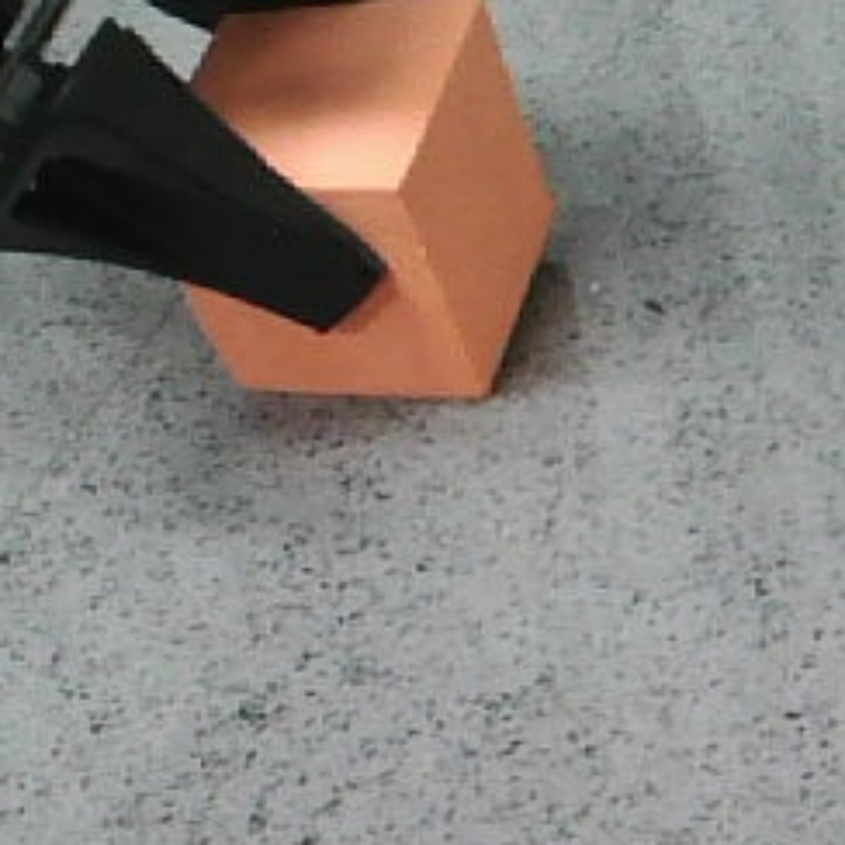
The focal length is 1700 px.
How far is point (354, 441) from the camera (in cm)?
37.5
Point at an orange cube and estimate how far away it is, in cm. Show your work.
Location: (375, 102)
Opposite edges: (366, 391), (378, 0)
Span in the image = √((378 − 366)² + (391 − 0)²) = 391 px
Real span ≈ 8.3 cm
Distance from the camera = focal length × real span ÷ span in the image = 1700 × 8.3 ÷ 391 = 36.1 cm
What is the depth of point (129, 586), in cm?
35.7
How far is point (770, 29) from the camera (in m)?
0.457
